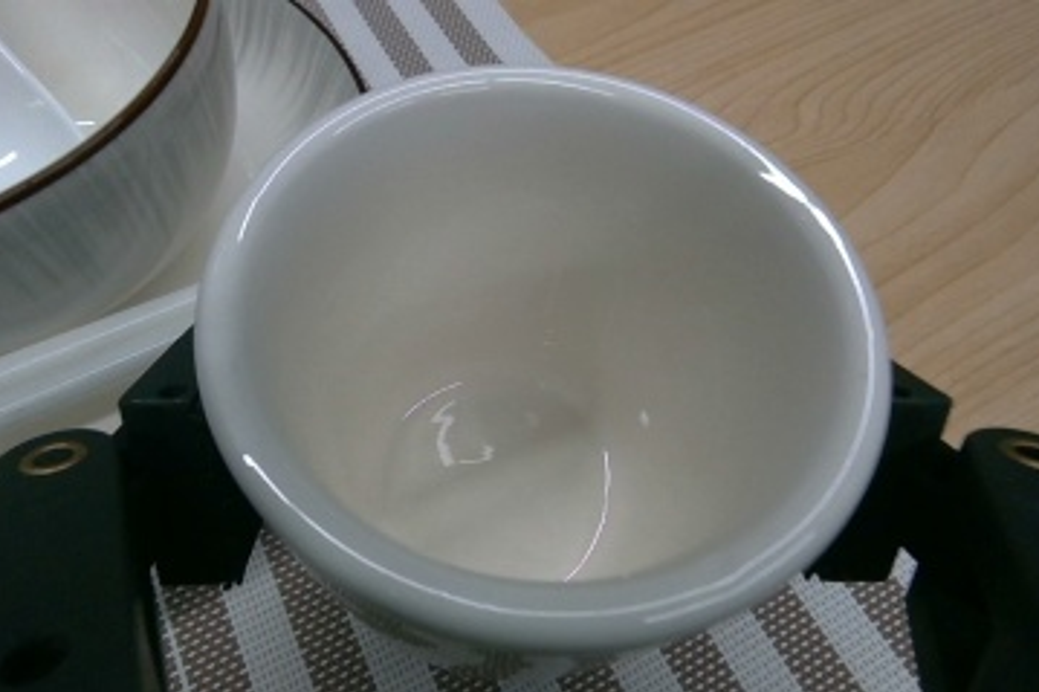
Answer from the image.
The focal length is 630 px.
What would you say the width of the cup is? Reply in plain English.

Best guess: 79 mm.

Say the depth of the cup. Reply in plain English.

Somewhere near 127 mm.

